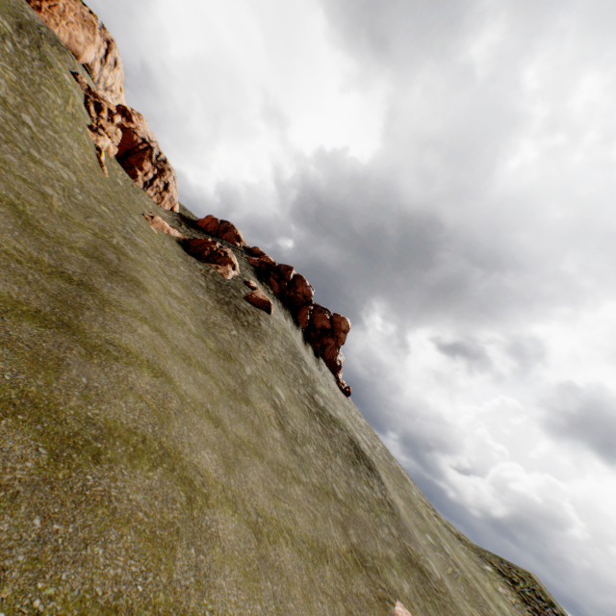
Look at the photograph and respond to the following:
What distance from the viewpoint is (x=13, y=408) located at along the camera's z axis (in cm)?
531

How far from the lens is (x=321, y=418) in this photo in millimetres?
23688

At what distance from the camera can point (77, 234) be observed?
13.7 meters

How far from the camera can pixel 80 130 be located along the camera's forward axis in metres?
23.7

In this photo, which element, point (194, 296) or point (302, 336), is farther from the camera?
point (302, 336)

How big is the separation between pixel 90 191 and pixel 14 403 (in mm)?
19111

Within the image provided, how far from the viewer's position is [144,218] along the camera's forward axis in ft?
90.2

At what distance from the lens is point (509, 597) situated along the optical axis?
111 ft

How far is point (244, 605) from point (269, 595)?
1.27 meters

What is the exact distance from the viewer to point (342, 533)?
573 inches

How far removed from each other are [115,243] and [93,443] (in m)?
13.2

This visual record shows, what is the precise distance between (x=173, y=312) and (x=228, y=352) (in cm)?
412

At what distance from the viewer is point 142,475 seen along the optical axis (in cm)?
639

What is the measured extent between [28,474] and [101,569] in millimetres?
1822

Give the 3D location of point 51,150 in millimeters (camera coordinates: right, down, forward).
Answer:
(-15017, -9213, 18031)

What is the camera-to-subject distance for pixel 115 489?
5.65 m

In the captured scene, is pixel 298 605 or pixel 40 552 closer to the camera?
pixel 40 552

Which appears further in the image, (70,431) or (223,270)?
(223,270)

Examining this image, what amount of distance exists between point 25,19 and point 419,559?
47.6 meters

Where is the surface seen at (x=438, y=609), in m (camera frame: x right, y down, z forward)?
(6.84, 15.83, 16.16)

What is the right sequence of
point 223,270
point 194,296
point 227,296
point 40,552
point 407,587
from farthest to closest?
point 223,270, point 227,296, point 194,296, point 407,587, point 40,552

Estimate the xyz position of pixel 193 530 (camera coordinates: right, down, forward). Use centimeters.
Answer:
(-243, 475, 657)

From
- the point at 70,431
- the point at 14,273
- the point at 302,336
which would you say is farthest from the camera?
the point at 302,336
